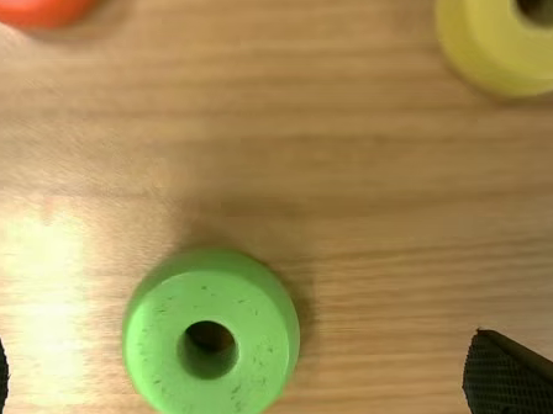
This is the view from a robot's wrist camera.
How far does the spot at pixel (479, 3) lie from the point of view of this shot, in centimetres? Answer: 12.7 cm.
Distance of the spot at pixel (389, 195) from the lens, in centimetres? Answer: 15.4 cm.
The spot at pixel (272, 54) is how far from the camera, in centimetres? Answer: 14.6 cm.
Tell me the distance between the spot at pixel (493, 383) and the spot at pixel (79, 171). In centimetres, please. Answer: 12.4 cm.
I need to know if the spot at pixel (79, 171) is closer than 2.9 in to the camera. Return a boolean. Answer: False
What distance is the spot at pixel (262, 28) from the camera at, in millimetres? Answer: 144 mm.
